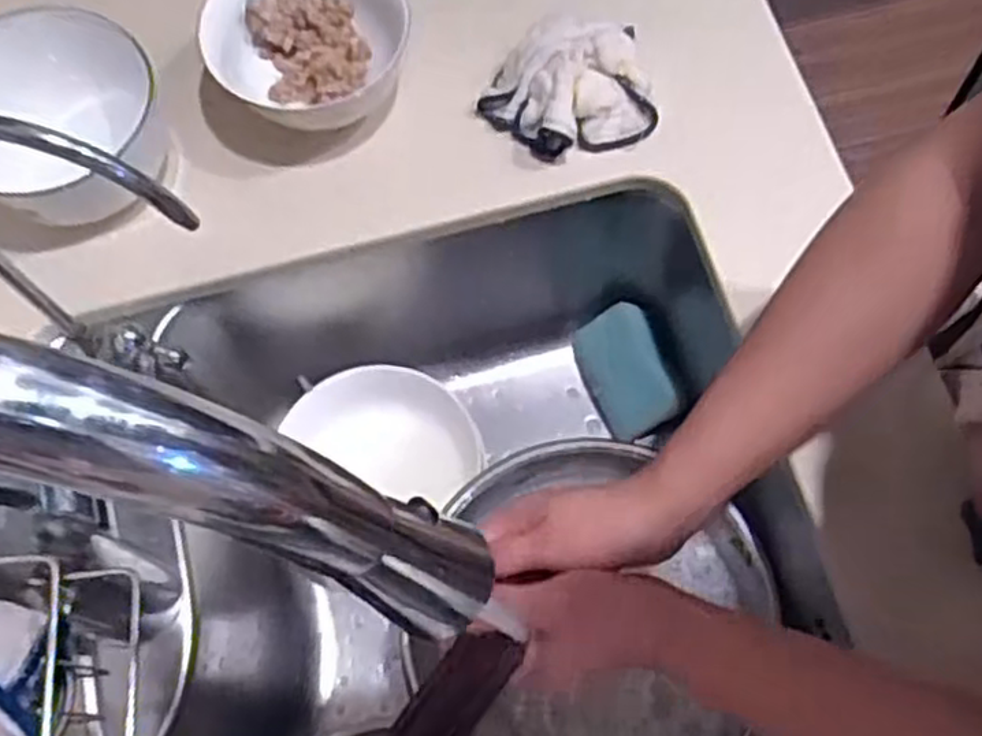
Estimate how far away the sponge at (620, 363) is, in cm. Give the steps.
Edge pixels: (600, 312), (653, 436)
Physical size ~ 10.8 cm
Apparent size = sqrt((653 - 600)**2 + (436 - 312)**2) = 135 px
Focal length ~ 900 px
Depth = focal length * physical size / apparent size = 900 * 10.8 / 135 = 72.0 cm
